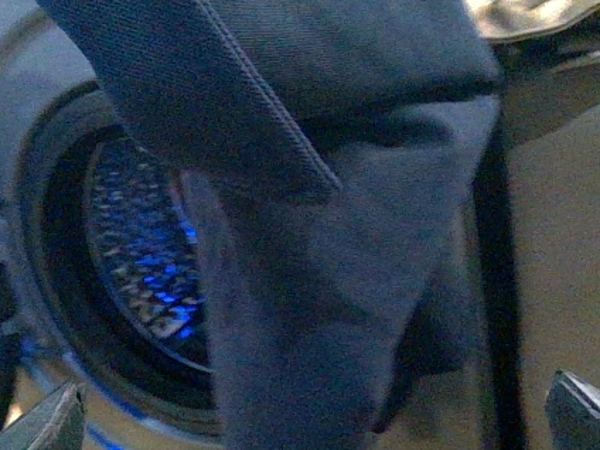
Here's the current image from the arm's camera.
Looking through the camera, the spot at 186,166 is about 175 millimeters away.
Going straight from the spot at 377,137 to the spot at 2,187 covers 469 millimeters.
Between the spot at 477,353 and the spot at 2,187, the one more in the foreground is the spot at 477,353.
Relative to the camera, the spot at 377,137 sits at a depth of 218 millimeters.
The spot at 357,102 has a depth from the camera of 203 millimeters.
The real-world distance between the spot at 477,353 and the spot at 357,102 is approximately 288 millimeters.
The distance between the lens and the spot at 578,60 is 353 millimeters.
